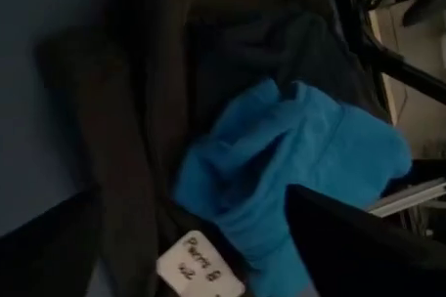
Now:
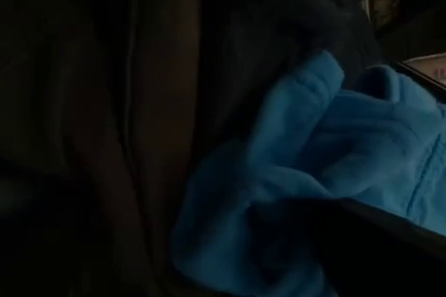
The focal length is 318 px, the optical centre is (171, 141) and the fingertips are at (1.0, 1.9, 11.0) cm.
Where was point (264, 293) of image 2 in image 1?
[218, 217]
